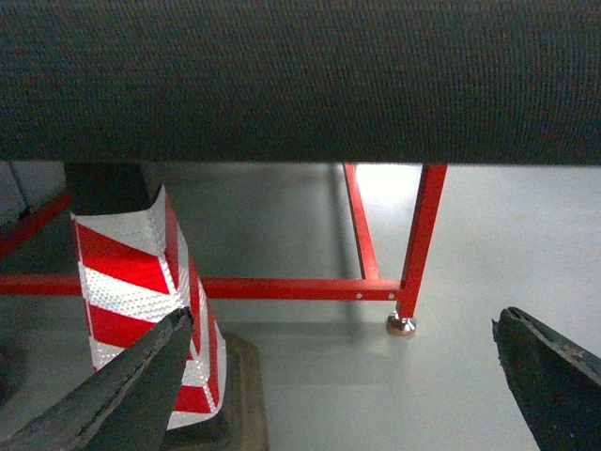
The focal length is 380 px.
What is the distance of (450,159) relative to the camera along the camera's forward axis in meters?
0.153

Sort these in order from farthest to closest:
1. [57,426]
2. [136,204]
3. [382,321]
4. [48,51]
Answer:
[382,321]
[136,204]
[48,51]
[57,426]

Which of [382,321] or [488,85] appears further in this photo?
[382,321]

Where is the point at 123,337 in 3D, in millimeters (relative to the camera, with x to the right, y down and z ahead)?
(-286, 163, 582)

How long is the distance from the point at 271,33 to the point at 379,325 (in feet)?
3.160

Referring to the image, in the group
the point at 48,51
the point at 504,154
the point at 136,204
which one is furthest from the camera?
the point at 136,204

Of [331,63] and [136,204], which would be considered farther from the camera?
[136,204]

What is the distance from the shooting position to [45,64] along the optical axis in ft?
0.401

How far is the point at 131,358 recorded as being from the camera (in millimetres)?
77

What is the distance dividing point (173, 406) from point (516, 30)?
14.8cm

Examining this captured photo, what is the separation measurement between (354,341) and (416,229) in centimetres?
33.7

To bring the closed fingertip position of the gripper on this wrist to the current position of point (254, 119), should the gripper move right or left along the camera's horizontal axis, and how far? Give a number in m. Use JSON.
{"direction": "left", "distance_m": 0.028}

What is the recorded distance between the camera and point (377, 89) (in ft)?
0.414

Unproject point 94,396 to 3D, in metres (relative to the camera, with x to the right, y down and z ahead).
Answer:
(-0.038, 0.029, 0.067)

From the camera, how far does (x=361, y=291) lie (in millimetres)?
927

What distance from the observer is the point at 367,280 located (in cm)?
94.5

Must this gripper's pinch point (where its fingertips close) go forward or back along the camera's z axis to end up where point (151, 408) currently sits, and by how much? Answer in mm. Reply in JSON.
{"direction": "back", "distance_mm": 23}

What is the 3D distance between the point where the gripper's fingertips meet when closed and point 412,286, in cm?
85.8

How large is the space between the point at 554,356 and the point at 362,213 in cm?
114.8

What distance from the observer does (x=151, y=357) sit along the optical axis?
0.078 m

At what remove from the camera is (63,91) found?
0.127m

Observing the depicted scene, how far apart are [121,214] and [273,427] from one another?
0.542m

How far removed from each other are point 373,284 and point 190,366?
0.482 meters

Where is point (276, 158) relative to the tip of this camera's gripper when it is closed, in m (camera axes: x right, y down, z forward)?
(-0.021, -0.053, 0.051)

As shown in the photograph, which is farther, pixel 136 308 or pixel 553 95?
pixel 136 308

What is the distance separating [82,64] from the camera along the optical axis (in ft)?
0.400

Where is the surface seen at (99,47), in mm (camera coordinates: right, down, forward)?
(-67, -59, 120)
